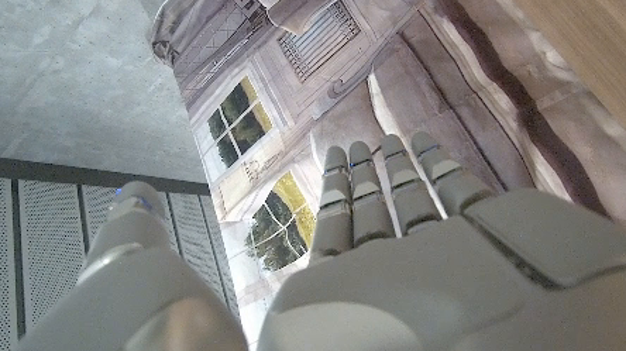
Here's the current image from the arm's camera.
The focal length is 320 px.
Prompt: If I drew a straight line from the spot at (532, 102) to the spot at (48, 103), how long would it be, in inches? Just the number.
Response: 55.0

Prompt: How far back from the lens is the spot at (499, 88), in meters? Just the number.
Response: 0.491

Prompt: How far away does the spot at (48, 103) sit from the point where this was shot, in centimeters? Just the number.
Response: 113.6

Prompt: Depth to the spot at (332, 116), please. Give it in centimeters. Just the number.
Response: 64.6

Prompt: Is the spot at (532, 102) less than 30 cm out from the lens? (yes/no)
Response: No

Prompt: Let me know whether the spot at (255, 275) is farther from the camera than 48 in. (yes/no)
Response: No

